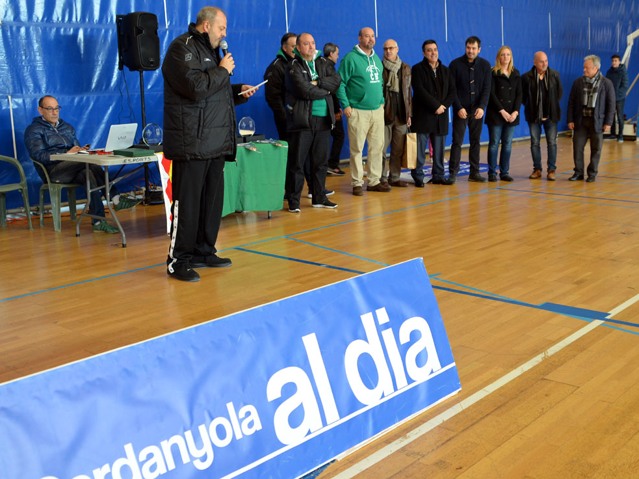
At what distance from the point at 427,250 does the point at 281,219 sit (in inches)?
74.5

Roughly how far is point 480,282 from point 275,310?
97.5 inches

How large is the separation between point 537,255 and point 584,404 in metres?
2.47

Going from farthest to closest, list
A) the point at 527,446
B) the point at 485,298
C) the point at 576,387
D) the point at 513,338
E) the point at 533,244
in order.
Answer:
the point at 533,244 > the point at 485,298 > the point at 513,338 > the point at 576,387 > the point at 527,446

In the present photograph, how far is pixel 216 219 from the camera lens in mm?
4754

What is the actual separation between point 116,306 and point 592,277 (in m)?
2.99

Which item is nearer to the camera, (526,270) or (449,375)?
(449,375)

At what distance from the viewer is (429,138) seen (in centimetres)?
970

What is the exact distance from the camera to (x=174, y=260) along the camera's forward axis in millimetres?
4605

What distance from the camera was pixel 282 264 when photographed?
4965 mm

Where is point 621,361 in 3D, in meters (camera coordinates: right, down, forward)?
(1.34, 0.54, 3.04)

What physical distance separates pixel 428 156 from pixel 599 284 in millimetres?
8292

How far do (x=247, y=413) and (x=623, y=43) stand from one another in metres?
19.7

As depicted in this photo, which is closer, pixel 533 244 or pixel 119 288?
pixel 119 288

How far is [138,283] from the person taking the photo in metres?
4.57

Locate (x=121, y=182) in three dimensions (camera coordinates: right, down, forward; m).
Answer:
(-2.39, -0.69, 8.25)

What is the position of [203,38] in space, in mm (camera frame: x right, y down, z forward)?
(-746, -1296, 4406)

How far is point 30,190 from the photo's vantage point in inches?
291

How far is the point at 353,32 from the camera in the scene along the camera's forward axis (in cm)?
1111

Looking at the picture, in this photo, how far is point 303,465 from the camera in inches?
83.7

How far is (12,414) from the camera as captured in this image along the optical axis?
159cm

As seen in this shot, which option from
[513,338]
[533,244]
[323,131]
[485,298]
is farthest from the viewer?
[323,131]

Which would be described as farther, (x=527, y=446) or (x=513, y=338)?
(x=513, y=338)
